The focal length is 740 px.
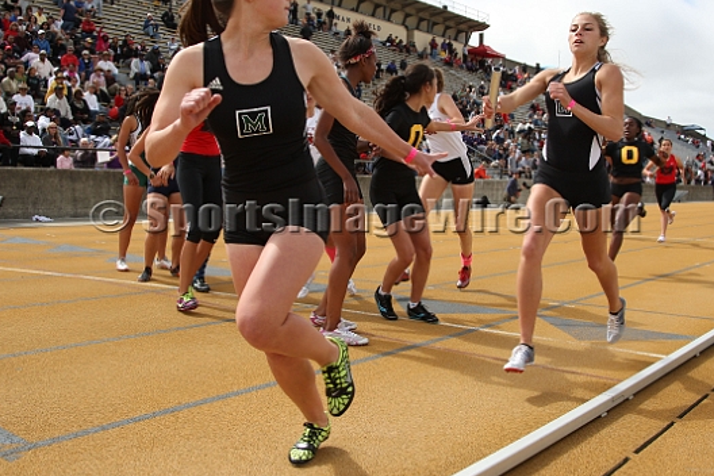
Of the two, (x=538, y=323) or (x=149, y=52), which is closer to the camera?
(x=538, y=323)

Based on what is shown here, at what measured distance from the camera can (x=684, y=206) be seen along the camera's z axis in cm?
3282

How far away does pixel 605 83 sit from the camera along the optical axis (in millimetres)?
4603

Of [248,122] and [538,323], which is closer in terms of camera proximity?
[248,122]

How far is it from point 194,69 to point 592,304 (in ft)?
16.7

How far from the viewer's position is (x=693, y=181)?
4395 cm

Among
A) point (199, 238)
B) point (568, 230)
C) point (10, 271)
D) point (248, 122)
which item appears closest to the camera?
point (248, 122)

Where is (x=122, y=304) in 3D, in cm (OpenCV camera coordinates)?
(-202, 57, 636)

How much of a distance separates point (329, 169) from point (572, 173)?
173cm

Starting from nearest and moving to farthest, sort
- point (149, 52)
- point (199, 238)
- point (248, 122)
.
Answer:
point (248, 122) → point (199, 238) → point (149, 52)

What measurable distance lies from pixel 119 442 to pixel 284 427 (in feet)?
2.42

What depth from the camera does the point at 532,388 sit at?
419 centimetres

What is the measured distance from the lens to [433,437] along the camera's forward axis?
3380 mm

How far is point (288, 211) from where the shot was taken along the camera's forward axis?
298cm

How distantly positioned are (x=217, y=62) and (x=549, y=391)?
256cm

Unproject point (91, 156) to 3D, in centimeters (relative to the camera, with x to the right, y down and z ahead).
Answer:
(-581, -179, 1614)

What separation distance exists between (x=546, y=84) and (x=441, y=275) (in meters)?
4.21

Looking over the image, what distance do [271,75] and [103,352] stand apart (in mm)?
2653

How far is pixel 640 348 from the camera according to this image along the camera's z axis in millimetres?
5210

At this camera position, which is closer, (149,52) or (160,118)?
(160,118)

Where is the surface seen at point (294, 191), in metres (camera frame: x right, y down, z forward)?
(-0.26, -0.19, 3.00)

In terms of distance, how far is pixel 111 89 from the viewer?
1883 cm

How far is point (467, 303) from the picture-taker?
22.9 feet
